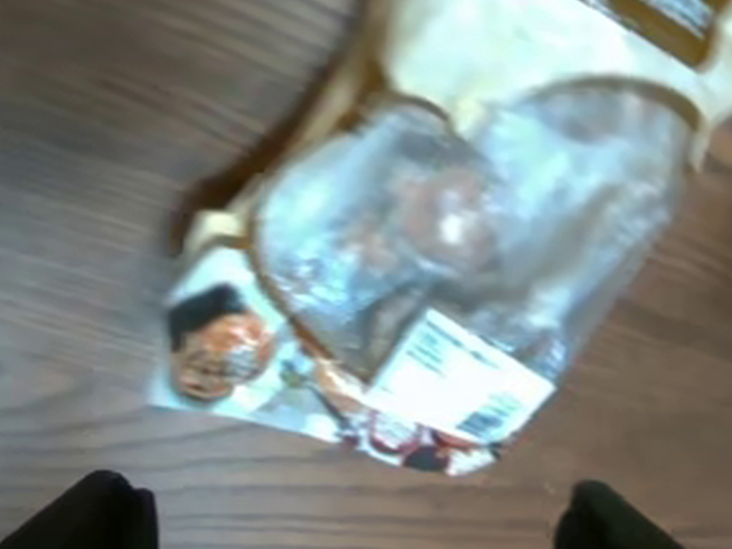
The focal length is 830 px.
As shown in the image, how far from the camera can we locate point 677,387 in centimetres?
34.0

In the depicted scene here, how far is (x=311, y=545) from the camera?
348 millimetres

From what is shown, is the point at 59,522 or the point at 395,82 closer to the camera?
the point at 59,522

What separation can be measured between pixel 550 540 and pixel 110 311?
217mm

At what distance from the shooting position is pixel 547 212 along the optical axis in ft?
0.82

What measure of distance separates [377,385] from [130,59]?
128 millimetres

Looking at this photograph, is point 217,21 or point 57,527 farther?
point 217,21

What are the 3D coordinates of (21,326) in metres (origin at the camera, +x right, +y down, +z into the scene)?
(-0.116, 0.017, 0.277)

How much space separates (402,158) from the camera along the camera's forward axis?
0.796ft

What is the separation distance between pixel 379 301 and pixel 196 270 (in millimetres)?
58

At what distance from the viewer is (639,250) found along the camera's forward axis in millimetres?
258

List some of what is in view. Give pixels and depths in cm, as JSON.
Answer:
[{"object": "white barcode label", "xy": [448, 377], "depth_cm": 27.0}, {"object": "bag", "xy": [512, 171], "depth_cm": 24.6}]

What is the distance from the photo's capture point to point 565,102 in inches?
9.24

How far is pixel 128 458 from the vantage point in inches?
12.22

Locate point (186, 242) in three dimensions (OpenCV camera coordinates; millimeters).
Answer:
(-59, -11, 272)

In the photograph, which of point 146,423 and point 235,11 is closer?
point 235,11

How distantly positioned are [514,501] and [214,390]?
0.500 feet

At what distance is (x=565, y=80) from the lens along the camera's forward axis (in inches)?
9.06
